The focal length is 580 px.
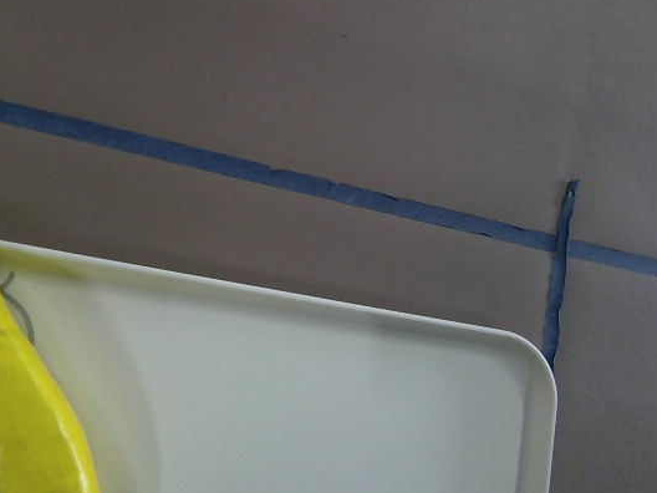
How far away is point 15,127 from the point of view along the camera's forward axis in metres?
0.253

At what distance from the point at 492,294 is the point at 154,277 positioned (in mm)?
173

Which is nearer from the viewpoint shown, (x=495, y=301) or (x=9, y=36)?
(x=9, y=36)

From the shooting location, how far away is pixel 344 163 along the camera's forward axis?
0.295m

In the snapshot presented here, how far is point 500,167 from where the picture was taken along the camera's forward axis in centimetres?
32.0

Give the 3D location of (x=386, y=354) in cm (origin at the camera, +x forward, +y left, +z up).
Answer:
(28.8, -2.9, -5.4)

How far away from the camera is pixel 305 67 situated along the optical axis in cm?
29.5

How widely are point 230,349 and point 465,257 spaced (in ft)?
0.432

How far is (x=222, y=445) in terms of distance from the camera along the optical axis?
0.260 meters

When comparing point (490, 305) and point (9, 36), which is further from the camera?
point (490, 305)

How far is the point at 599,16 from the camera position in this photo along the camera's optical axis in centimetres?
35.1

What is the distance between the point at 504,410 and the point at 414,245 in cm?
9.7

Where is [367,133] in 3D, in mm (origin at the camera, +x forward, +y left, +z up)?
(300, -20, 58)

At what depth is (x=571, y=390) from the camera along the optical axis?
316 millimetres

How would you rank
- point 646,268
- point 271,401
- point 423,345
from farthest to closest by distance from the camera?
point 646,268, point 423,345, point 271,401

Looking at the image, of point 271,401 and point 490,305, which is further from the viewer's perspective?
point 490,305

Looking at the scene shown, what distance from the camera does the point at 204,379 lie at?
0.262m

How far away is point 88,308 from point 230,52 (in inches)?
5.46

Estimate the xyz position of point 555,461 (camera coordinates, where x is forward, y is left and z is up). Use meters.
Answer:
(0.308, -0.121, -0.114)

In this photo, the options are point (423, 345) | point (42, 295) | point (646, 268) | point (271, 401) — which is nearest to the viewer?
point (42, 295)

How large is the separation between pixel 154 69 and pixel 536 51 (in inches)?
8.37

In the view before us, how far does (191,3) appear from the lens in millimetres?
282

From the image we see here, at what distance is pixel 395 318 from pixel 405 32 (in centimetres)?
15.2
